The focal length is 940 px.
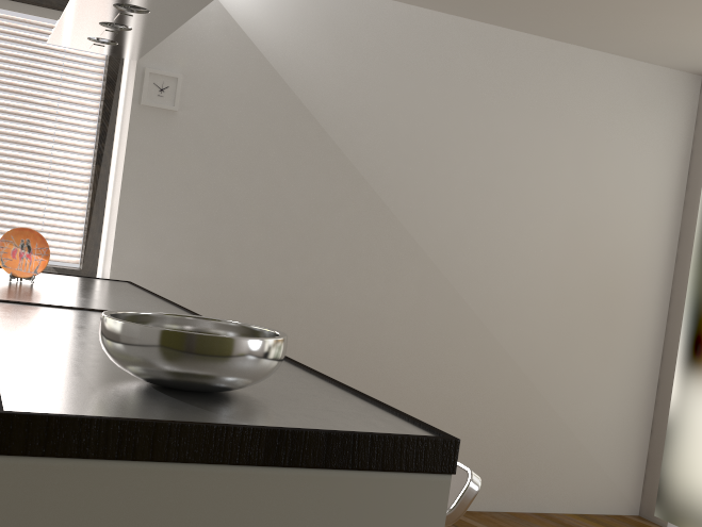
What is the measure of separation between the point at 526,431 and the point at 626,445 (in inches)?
29.0

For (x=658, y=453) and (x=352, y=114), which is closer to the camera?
(x=352, y=114)

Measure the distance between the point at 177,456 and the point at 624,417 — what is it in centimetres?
502

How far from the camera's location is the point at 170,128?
4.66m

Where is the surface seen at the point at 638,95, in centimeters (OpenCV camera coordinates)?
(172, -101, 572)

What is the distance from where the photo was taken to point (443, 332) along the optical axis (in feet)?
17.4

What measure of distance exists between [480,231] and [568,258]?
0.61 meters

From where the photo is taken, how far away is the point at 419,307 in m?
5.25

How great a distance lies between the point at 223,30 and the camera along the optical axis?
4726 millimetres

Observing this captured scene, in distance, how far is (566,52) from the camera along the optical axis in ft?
18.1

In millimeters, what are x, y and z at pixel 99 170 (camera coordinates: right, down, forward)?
(-1284, -473, 4797)

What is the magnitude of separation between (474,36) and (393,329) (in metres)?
1.68

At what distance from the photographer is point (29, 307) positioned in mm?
2487

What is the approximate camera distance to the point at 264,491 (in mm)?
1293

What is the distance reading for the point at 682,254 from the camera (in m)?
5.86

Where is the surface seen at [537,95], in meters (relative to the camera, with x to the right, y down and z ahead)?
(1.07, -0.96, 5.45)

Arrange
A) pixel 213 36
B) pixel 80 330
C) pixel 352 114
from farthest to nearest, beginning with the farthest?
pixel 352 114 → pixel 213 36 → pixel 80 330

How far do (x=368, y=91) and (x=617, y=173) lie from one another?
5.50 ft

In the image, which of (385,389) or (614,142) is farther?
(614,142)

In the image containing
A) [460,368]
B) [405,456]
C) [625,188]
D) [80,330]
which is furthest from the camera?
[625,188]

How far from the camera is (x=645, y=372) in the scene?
5874 millimetres

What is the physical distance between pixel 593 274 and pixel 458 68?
149 centimetres

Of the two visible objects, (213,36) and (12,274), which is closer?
(12,274)
